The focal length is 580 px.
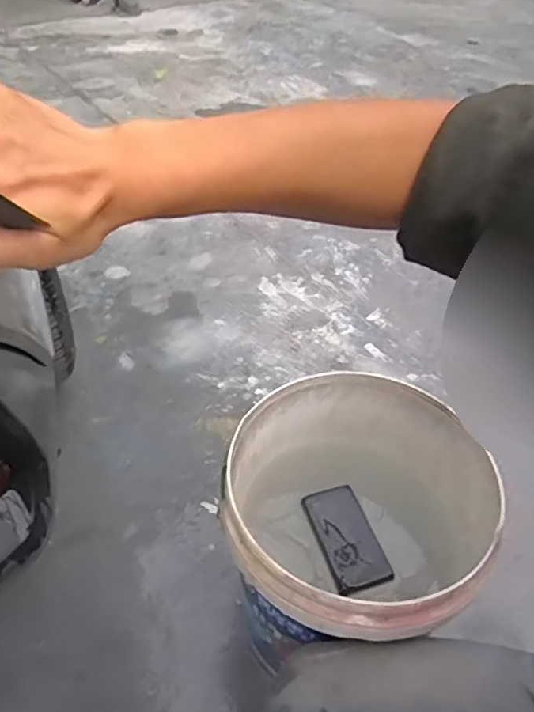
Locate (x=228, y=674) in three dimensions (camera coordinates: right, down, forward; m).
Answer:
(-0.055, 0.454, 0.825)

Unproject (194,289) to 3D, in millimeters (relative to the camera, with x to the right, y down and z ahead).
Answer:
(-179, -164, 1419)

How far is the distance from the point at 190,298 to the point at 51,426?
46.2cm

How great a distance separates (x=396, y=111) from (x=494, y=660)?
502 mm

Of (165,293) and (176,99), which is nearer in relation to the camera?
(165,293)

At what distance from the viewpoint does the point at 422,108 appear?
0.324 meters

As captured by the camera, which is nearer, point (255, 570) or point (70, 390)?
point (255, 570)

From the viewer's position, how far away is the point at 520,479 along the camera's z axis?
1.100 m

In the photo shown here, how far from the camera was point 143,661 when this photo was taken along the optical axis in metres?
0.835

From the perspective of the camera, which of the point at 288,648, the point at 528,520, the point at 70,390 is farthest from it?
the point at 70,390

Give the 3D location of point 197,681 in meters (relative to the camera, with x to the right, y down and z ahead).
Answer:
(-0.099, 0.461, 0.820)

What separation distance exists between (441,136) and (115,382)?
40.14 inches

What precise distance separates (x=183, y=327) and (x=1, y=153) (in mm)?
1080

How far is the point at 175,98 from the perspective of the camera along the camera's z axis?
232.4 centimetres

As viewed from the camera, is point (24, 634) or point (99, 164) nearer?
point (99, 164)

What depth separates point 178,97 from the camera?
7.702 feet

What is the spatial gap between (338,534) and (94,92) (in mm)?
2132

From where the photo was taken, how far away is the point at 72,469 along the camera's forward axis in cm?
105.8

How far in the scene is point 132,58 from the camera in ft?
8.514

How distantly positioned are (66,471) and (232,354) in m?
0.438

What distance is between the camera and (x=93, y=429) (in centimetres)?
114.4

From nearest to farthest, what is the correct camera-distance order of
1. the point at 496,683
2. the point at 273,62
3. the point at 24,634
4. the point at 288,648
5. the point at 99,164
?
the point at 99,164, the point at 496,683, the point at 288,648, the point at 24,634, the point at 273,62

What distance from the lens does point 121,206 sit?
0.321 m
